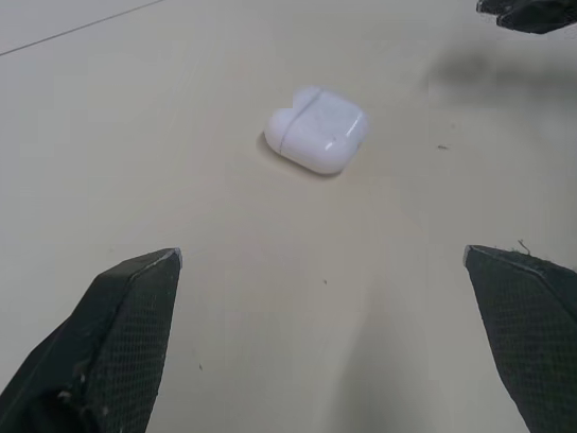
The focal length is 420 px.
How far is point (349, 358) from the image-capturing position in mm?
143

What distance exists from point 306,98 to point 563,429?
0.187 metres

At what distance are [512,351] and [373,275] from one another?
9.0 cm

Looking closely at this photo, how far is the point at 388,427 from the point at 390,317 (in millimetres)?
40

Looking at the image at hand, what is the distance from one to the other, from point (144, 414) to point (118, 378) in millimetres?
13

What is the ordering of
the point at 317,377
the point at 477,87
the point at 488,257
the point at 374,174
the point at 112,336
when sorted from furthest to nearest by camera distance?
the point at 477,87 > the point at 374,174 > the point at 317,377 > the point at 488,257 > the point at 112,336

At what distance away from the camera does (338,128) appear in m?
0.209

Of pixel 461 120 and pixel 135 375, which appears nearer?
pixel 135 375

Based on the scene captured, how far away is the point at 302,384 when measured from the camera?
0.134 metres

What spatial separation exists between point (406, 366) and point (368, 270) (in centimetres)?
4.2

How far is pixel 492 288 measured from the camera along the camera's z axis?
0.289 feet

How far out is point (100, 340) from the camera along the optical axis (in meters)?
0.062

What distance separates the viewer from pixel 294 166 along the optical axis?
207mm

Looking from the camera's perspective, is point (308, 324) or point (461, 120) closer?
point (308, 324)

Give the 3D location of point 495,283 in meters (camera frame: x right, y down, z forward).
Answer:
(0.043, 0.014, 0.086)

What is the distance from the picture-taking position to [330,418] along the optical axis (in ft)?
0.422

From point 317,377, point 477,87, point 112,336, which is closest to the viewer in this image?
point 112,336

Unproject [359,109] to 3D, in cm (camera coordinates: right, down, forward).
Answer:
(3.7, -5.6, 22.4)

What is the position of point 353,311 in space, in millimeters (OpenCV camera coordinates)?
(24, 36, 156)

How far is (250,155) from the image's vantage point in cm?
20.7

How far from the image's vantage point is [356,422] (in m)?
0.128

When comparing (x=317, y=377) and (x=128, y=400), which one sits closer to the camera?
(x=128, y=400)

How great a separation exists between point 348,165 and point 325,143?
0.020 metres
